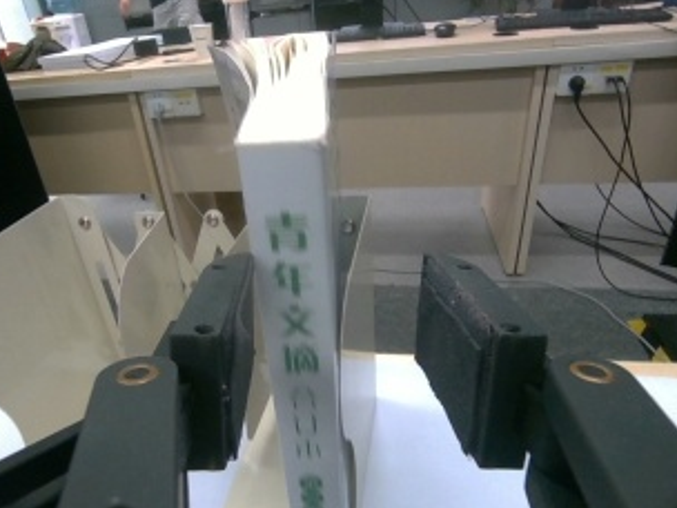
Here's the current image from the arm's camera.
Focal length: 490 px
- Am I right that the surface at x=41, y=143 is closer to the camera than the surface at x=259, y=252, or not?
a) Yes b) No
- b)
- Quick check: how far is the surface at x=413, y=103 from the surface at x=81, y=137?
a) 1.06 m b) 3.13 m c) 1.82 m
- a)
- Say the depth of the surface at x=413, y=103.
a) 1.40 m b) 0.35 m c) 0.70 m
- a)
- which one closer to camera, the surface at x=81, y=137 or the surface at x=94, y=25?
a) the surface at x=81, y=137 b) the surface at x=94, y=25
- a)
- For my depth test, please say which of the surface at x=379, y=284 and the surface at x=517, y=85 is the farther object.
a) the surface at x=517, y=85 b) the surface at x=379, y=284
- b)
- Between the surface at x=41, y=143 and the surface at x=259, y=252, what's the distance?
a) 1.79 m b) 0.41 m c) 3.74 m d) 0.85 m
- a)
